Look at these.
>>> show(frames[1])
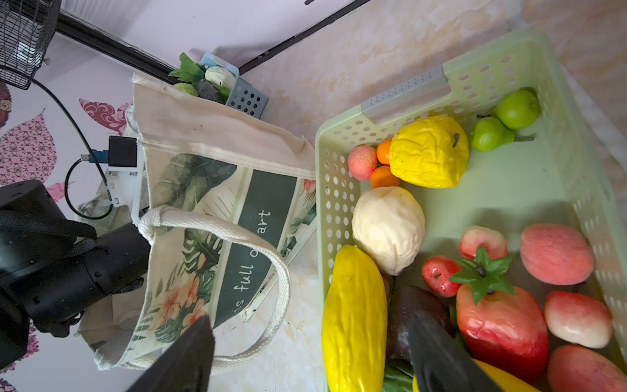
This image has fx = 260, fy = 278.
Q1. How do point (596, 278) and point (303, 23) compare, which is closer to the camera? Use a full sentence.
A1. Between point (596, 278) and point (303, 23), the lens is nearest to point (596, 278).

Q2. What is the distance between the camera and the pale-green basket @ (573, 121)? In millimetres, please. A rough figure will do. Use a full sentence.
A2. The range from the camera to the pale-green basket @ (573, 121) is 158 millimetres.

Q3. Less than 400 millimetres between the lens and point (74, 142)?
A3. No.

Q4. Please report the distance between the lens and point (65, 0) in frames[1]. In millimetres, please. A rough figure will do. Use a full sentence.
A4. The distance from the camera to point (65, 0) in frames[1] is 511 millimetres.

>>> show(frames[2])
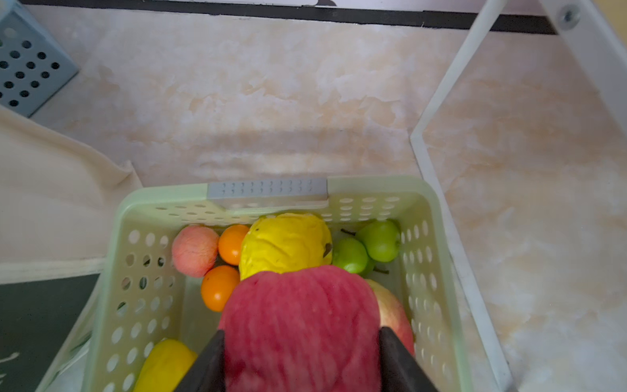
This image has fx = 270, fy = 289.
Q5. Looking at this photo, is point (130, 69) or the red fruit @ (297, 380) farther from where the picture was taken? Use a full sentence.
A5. In terms of distance to the camera, between point (130, 69) and the red fruit @ (297, 380) the larger belongs to point (130, 69).

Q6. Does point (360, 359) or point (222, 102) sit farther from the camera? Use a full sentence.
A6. Measured from the camera, the farther of point (360, 359) and point (222, 102) is point (222, 102).

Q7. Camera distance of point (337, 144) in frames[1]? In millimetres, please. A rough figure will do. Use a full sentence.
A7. The distance between the camera and point (337, 144) in frames[1] comes out to 315 millimetres.

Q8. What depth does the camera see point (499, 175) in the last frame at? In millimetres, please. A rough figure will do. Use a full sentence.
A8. Measured from the camera, point (499, 175) in the last frame is 243 millimetres away.

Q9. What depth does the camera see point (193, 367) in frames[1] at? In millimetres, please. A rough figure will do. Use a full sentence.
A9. Seen from the camera, point (193, 367) in frames[1] lies at a depth of 82 millimetres.

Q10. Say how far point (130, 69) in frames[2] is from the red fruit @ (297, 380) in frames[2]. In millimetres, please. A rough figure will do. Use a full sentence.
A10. The segment joining point (130, 69) in frames[2] and the red fruit @ (297, 380) in frames[2] has a length of 378 millimetres.

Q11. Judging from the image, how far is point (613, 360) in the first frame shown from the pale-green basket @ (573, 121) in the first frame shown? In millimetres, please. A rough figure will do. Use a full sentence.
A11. The vector from point (613, 360) in the first frame shown to the pale-green basket @ (573, 121) in the first frame shown has a length of 155 millimetres.

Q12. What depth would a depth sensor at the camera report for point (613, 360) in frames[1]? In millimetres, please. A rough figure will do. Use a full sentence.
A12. Measured from the camera, point (613, 360) in frames[1] is 183 millimetres away.

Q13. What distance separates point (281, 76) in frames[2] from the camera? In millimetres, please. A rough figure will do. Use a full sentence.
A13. The depth of point (281, 76) in frames[2] is 291 millimetres.

